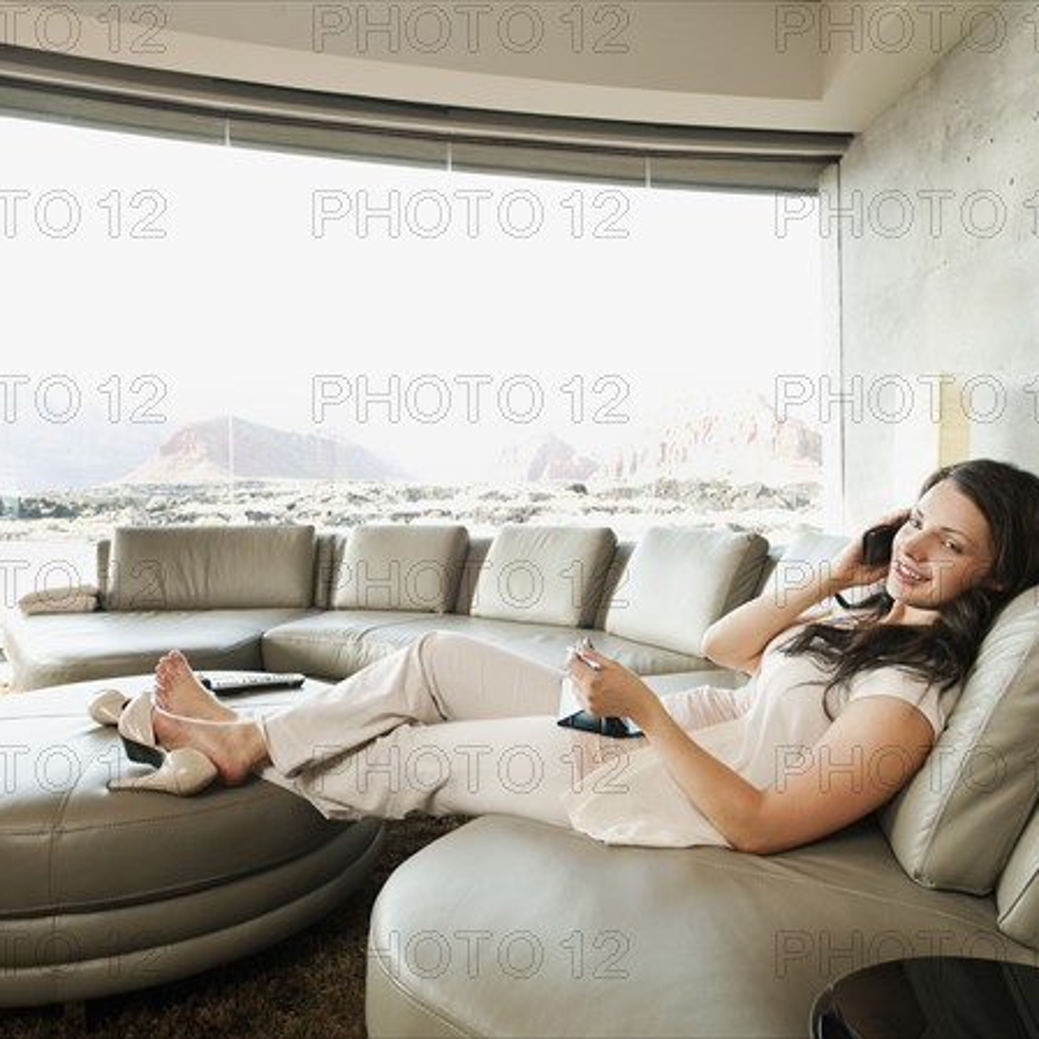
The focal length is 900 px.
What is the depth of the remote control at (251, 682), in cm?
229.7
